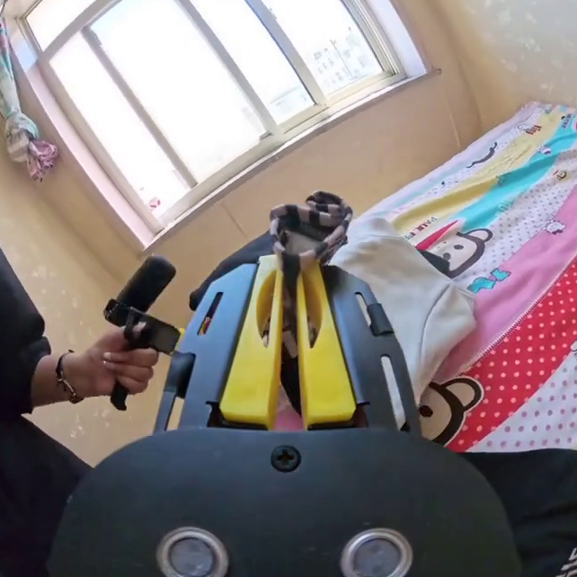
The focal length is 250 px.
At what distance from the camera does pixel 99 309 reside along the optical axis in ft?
3.612

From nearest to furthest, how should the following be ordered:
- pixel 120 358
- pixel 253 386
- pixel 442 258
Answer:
1. pixel 253 386
2. pixel 120 358
3. pixel 442 258

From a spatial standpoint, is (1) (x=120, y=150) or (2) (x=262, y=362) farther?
(1) (x=120, y=150)

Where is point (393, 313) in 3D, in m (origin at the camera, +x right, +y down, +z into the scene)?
(0.136, 0.033, 0.313)

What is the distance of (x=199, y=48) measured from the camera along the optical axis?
84.1cm

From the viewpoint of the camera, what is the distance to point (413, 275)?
1.123 feet

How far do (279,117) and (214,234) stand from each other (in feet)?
2.232

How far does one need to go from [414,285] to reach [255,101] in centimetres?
115.8

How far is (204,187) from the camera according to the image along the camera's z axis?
1.152m

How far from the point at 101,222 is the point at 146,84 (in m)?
0.770

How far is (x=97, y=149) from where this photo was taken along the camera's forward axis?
98.7 cm

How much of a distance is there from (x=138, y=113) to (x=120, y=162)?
0.279 meters

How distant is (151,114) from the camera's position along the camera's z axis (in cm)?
97.6

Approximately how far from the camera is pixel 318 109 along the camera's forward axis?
40.99 inches

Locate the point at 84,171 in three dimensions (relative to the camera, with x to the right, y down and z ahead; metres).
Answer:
(-1.034, -0.568, 0.929)

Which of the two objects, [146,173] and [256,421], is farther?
[146,173]

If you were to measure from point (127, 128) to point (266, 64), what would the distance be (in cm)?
79.7

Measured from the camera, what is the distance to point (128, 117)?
3.139 ft

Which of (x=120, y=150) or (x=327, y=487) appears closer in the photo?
(x=327, y=487)

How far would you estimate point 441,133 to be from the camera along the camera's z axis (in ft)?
3.360

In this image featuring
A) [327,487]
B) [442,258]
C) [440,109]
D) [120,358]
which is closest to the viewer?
[327,487]

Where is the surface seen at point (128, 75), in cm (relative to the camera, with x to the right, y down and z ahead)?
(-82.5, -107.1, 83.2)

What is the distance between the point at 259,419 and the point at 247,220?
1.207 metres
